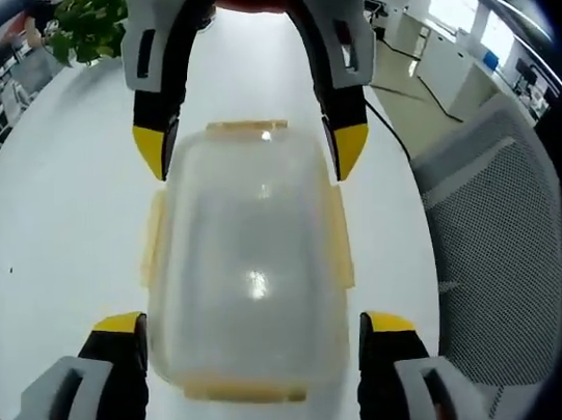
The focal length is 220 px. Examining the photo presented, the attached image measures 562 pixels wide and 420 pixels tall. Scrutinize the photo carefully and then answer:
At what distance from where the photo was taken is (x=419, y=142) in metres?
1.441

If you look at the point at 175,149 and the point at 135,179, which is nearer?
the point at 135,179

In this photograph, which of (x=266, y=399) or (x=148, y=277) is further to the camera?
(x=148, y=277)

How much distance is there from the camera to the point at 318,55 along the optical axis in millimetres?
84

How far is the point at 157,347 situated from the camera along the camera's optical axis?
0.458ft

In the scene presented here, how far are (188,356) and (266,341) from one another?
0.211 ft

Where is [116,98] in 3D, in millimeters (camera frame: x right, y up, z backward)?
(-312, 221, -296)

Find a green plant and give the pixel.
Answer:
[94, 14]

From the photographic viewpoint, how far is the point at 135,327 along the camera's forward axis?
0.073 meters

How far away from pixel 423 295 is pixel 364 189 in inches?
5.19

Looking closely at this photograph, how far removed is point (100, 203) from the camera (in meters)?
0.199

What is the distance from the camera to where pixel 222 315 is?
153 mm

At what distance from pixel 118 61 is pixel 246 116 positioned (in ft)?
1.709

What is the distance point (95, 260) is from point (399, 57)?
3.625m

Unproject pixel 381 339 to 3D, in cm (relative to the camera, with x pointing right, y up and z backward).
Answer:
(4.6, -5.6, -7.7)

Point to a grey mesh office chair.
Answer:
(499, 251)

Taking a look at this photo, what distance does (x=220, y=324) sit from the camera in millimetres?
150

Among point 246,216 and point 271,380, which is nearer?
point 271,380

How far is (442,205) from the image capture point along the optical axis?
9.21 inches

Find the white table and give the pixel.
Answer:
(62, 222)

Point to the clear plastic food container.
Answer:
(249, 263)
